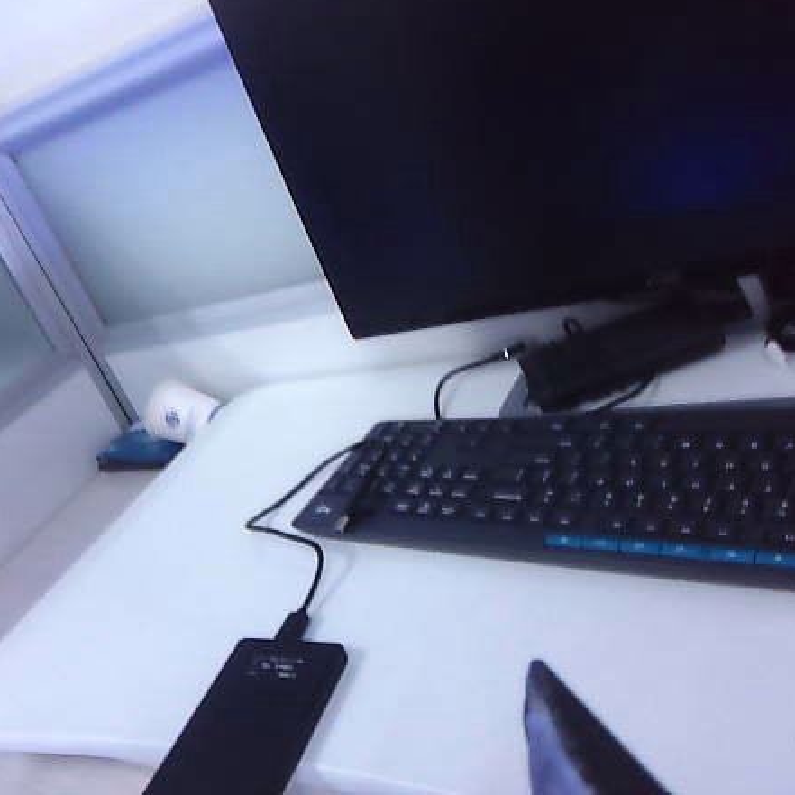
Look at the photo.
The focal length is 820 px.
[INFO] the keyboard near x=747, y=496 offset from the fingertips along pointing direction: 11.6 inches
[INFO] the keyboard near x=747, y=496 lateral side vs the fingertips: Right
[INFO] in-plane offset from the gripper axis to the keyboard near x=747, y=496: Right 9.4 inches; down 8.8 inches
